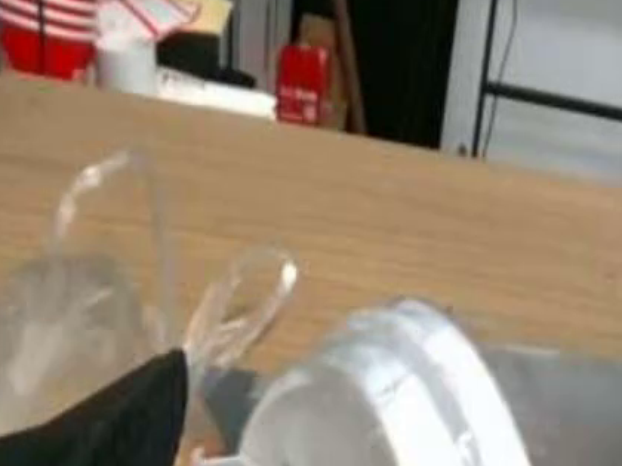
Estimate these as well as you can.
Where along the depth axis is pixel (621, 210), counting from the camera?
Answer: Approx. 0.455 m.
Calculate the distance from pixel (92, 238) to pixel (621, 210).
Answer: Approx. 0.321 m.
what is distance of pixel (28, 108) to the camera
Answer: Approx. 0.472 m.
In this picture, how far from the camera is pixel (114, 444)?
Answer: Approx. 0.102 m.
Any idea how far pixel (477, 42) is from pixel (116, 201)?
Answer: Approx. 2.176 m.
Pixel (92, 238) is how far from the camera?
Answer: Approx. 0.357 m.
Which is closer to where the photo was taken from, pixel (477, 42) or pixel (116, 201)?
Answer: Pixel (116, 201).
